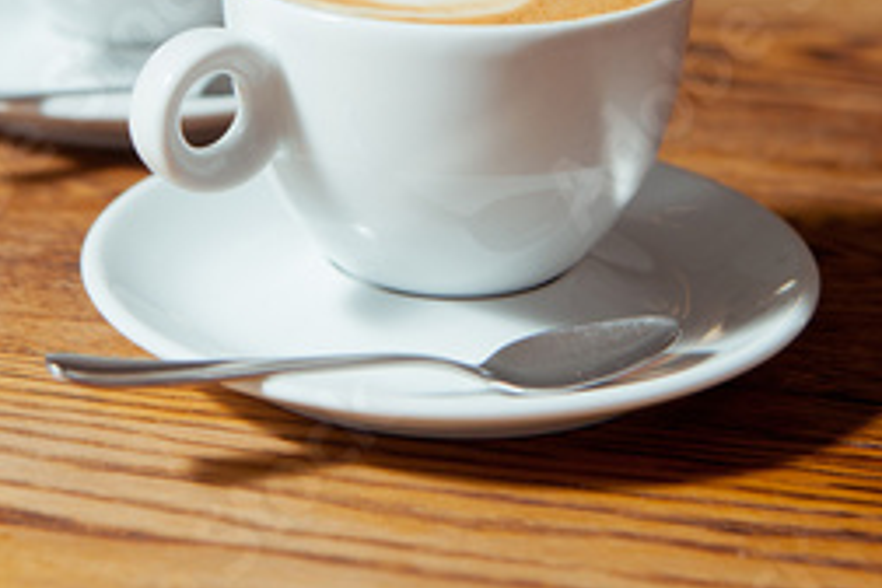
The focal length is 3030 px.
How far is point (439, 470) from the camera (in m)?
0.571
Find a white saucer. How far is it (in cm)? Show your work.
Position in the image: (320, 306)
Edge pixels: (89, 292), (810, 313)
Apparent size = √((810 - 89)² + (313 - 292)²) = 721 px
Actual size ≈ 14.7 cm
Depth = focal length × actual size / apparent size = 3030 × 14.7 / 721 = 61.8 cm
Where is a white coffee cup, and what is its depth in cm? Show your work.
Position in the image: (432, 85)
Edge pixels: (138, 99), (677, 71)
Apparent size = √((677 - 138)² + (99 - 71)²) = 540 px
Actual size ≈ 10.6 cm
Depth = focal length × actual size / apparent size = 3030 × 10.6 / 540 = 59.5 cm
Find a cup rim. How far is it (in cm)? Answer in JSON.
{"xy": [477, 22], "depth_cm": 59.6}
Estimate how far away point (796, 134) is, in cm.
74.7
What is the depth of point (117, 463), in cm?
57.5
